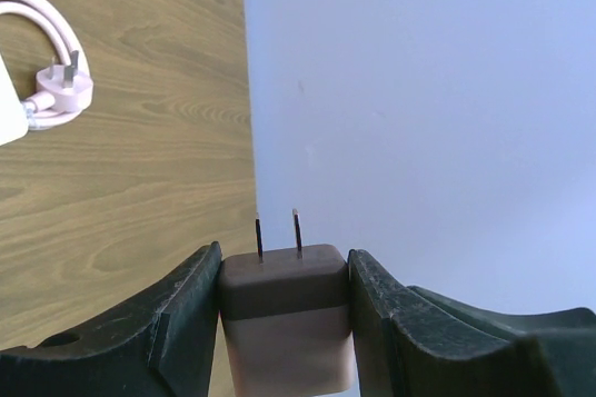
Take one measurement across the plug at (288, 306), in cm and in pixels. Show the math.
True span ≈ 3.9 cm
Edges: (221, 318), (348, 297)
Span in the image = sqrt((348 - 221)^2 + (318 - 297)^2) = 129 px
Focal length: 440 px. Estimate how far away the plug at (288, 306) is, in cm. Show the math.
Depth = focal length * true span / span in the image = 440 * 3.9 / 129 = 13.3 cm
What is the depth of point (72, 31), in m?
0.349
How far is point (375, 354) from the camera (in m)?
0.094
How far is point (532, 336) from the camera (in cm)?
3.6
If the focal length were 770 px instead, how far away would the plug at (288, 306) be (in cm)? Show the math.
Depth = focal length * true span / span in the image = 770 * 3.9 / 129 = 23.3 cm
